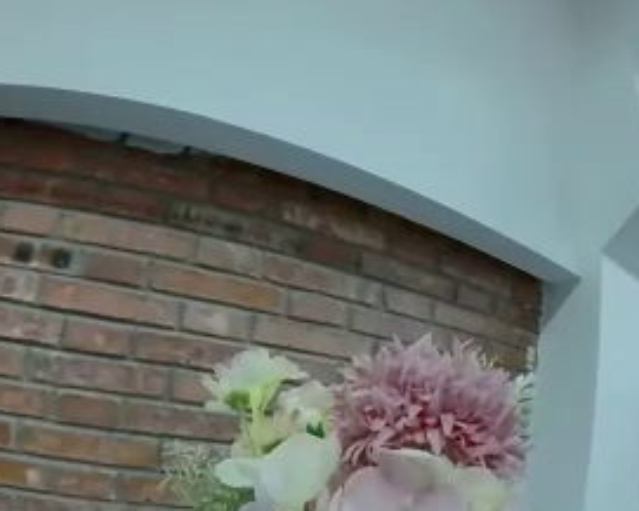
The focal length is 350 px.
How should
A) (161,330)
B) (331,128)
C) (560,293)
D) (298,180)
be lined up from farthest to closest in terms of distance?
1. (560,293)
2. (298,180)
3. (331,128)
4. (161,330)

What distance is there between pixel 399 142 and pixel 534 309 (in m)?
0.561

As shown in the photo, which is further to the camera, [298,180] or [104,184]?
[298,180]

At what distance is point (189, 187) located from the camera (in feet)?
2.231

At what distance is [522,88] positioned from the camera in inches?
34.31

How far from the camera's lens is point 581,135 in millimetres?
895

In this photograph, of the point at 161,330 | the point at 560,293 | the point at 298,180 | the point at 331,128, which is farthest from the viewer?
the point at 560,293

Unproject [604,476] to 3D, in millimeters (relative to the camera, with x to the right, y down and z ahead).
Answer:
(642, 463, 526)

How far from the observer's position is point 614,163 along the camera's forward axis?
2.486ft

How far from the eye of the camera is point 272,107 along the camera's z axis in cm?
61.6

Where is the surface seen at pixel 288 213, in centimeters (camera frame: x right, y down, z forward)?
(-5.8, -8.1, 71.7)

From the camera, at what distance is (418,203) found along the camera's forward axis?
0.675m

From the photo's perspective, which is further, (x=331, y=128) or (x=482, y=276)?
(x=482, y=276)

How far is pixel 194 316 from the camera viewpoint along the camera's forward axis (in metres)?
0.608

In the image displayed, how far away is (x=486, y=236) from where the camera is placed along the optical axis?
71.5 cm

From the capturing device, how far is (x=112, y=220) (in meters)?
0.624

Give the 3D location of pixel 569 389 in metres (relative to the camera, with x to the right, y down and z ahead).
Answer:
(0.586, 0.285, 0.664)

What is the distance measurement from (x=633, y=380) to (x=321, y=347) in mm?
785

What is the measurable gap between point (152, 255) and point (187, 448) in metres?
0.327

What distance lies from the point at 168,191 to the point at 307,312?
1.079 ft

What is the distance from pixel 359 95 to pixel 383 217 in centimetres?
24.5

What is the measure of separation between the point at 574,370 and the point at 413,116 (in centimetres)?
67.2

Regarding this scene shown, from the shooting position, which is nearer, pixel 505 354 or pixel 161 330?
pixel 161 330
